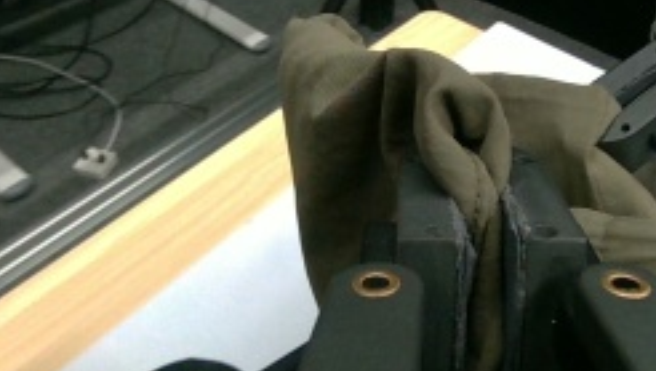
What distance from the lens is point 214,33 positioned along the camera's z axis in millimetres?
1803

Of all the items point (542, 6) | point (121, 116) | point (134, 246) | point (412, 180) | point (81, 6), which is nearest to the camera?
point (412, 180)

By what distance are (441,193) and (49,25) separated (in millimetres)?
1987

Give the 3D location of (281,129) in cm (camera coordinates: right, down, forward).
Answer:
(-4.4, -5.7, 58.8)

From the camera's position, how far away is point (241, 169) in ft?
1.819

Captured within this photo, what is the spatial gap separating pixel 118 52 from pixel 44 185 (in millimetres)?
502

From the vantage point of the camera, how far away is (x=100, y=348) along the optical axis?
1.381 ft

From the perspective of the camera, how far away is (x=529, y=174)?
3.72 inches

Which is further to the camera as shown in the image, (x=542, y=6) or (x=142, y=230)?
(x=542, y=6)

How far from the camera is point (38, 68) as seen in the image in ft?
5.569

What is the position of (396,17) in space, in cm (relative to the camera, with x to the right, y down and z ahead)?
(22.0, -54.0, 181.6)

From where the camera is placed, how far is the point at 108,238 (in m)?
0.505

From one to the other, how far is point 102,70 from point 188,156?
434 millimetres

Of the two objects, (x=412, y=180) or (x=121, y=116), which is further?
(x=121, y=116)

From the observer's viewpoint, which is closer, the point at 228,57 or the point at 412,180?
the point at 412,180

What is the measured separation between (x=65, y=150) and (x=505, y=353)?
5.096ft

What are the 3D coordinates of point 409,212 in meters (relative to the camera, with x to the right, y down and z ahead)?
(0.012, 0.004, 0.086)

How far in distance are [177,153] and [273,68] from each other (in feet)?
1.282

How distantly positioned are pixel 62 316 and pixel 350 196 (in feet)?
1.264

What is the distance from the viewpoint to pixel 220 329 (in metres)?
0.427

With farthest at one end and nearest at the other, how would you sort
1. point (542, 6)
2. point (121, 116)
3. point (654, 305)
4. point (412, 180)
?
point (121, 116)
point (542, 6)
point (412, 180)
point (654, 305)

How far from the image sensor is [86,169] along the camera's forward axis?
4.705ft

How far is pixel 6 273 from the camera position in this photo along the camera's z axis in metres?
1.265
